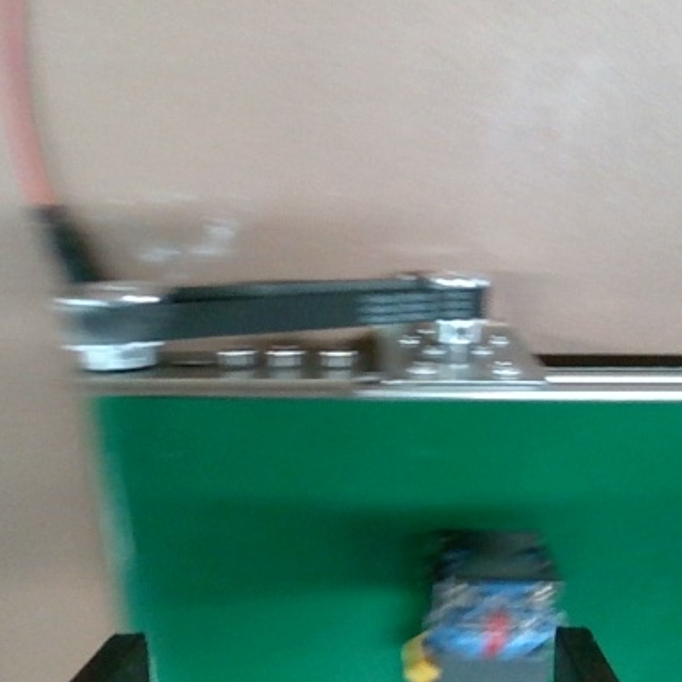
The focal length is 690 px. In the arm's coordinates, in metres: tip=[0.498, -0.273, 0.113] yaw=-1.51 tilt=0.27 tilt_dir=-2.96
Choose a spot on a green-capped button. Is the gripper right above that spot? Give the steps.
Green-capped button: pixel (486, 635)
Where the gripper would land: (358, 537)
Gap right in the image ≈ 0.036 m
Gap up in the image ≈ -0.021 m
Image right, in the arm's axes = (cos(yaw), sin(yaw)) = (cos(-1.51), sin(-1.51)) = (0.061, -0.998)
Image up, in the arm's axes = (-sin(yaw), cos(yaw)) = (0.998, 0.061)
Move = gap right × image right + gap up × image up = 0.036 × (0.061, -0.998) + (-0.021) × (0.998, 0.061) = (-0.019, -0.037) m
New position = tip + move = (0.498, -0.273) + (-0.019, -0.037) = (0.479, -0.310) m
Distance to move = √((-0.019)² + (-0.037)²) = 0.042 m
Lined up (within 0.02 m)? 0.042 ≥ 0.02, so no
